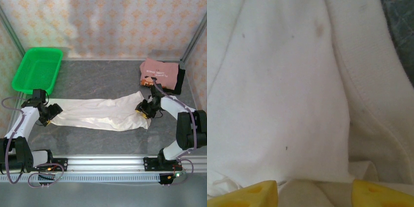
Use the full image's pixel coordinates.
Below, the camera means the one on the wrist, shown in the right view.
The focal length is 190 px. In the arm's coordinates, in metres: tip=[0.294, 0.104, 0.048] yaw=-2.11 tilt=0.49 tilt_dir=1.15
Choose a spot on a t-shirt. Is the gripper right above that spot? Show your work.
T-shirt: at (277, 98)
Going straight down, the gripper lands at: (329, 165)
Error right in the picture ≈ -0.039 m
Error up in the picture ≈ 0.029 m
Picture right, in the arm's axes = (cos(yaw), sin(yaw)) = (cos(-2.11), sin(-2.11)) = (-0.513, -0.858)
Picture up, in the arm's axes = (-sin(yaw), cos(yaw)) = (0.858, -0.513)
Move = error right · picture right + error up · picture up = -0.039 · (-0.513, -0.858) + 0.029 · (0.858, -0.513) = (0.045, 0.019) m
Target = tip + move = (0.294, 0.104) + (0.045, 0.019) = (0.339, 0.123) m
Distance to move = √(0.045² + 0.019²) = 0.049 m
Lined up (within 0.02 m)? 0.049 ≥ 0.02, so no
